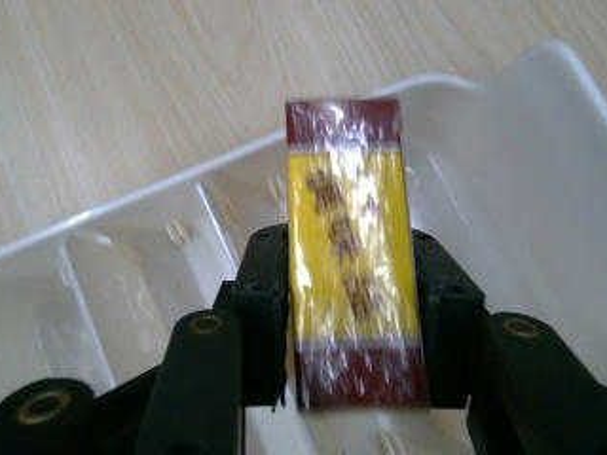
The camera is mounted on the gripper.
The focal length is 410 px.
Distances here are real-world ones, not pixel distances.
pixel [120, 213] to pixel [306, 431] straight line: 0.124 m
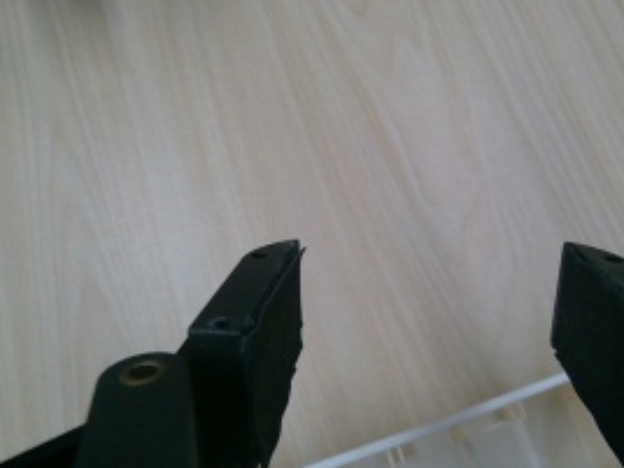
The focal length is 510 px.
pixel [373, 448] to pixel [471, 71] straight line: 0.188 m
